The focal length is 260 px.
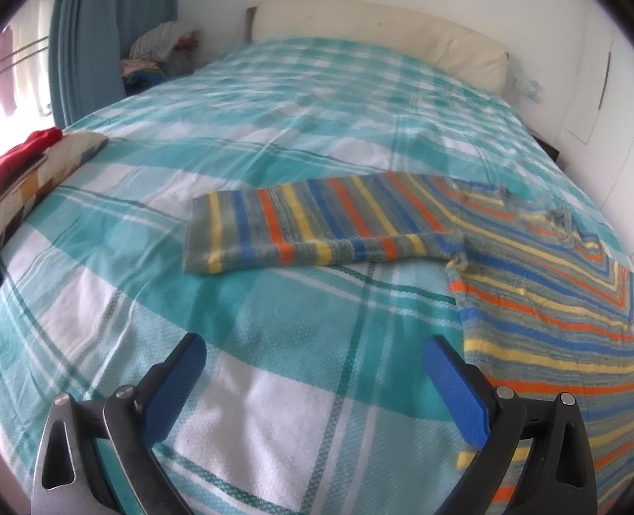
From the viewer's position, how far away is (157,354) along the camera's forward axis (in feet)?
0.453

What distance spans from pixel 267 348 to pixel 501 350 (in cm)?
17.3

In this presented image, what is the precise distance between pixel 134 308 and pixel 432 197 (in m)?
0.322

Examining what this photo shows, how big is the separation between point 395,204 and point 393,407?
20.3 centimetres

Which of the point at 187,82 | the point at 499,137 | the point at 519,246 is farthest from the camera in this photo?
the point at 187,82

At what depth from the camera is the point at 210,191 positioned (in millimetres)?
261

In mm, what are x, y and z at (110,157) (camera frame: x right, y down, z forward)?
(-372, -183, 335)

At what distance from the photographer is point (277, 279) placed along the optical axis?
191mm

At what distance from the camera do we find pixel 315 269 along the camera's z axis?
0.664 ft

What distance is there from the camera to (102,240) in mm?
199

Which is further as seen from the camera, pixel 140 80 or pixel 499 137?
pixel 140 80

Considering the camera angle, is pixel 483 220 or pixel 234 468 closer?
pixel 234 468

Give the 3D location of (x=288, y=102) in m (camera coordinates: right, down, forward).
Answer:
(-0.063, -0.351, 0.516)

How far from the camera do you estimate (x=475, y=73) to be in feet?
3.445

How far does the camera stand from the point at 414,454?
4.41 inches

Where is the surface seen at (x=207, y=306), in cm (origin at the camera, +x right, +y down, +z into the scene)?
(-7.6, 3.4, 16.8)

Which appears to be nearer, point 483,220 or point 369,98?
point 483,220

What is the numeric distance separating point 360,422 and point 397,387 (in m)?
0.033

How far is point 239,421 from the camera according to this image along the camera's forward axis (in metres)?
0.120

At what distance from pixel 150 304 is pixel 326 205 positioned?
18.2 centimetres

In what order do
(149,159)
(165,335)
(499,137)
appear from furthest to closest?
(499,137) > (149,159) > (165,335)

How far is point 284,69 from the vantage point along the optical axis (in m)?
1.018

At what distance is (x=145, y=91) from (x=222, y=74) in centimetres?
39.2
